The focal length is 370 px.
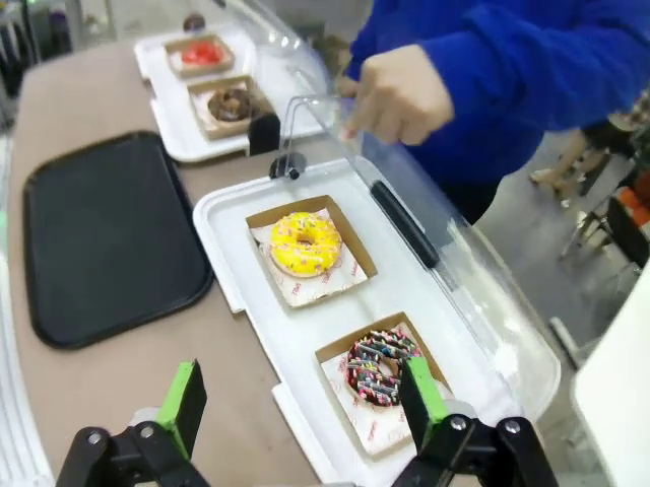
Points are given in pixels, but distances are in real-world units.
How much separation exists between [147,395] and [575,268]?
2.353 meters

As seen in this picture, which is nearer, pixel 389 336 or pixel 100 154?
pixel 389 336

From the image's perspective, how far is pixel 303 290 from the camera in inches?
18.19

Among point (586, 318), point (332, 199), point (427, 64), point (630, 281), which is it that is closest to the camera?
point (427, 64)

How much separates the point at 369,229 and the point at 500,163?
0.916ft

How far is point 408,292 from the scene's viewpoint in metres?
0.500

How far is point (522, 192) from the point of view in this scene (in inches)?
86.58

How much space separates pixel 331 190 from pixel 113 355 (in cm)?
39.5

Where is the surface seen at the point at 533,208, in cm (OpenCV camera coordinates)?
(136.7, -27.9, 212.8)

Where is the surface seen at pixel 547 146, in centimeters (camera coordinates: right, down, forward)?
(195.1, -91.6, 271.3)

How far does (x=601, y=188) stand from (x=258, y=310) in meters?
3.226

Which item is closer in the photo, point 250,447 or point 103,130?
point 250,447

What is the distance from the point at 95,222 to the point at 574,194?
2.952 metres

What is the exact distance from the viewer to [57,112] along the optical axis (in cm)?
56.1

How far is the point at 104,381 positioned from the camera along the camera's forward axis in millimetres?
355

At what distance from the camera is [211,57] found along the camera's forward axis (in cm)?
66.9

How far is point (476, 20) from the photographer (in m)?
0.269

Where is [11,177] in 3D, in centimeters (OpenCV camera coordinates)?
(-55.0, -13.0, 46.4)

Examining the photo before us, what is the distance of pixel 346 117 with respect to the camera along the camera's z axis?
1.238 ft

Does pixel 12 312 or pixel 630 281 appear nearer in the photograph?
pixel 12 312

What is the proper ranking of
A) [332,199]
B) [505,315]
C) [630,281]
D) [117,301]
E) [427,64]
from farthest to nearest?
[630,281] > [332,199] > [117,301] > [505,315] > [427,64]

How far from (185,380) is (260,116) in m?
0.490

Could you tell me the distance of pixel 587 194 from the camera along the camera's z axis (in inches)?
94.19
